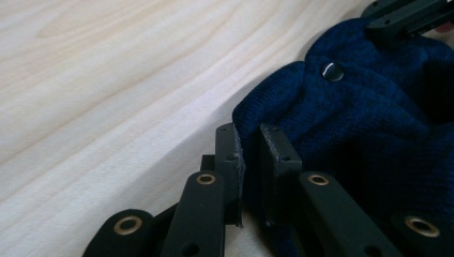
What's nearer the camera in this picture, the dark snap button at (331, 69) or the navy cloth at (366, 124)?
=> Comparing the dark snap button at (331, 69) and the navy cloth at (366, 124), the smaller distance from the camera belongs to the navy cloth.
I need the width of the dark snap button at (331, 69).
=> In reality, the dark snap button at (331, 69) is 11 millimetres wide.
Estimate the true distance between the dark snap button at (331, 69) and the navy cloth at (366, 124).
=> The Euclidean distance from the dark snap button at (331, 69) to the navy cloth at (366, 124) measures 36 millimetres.
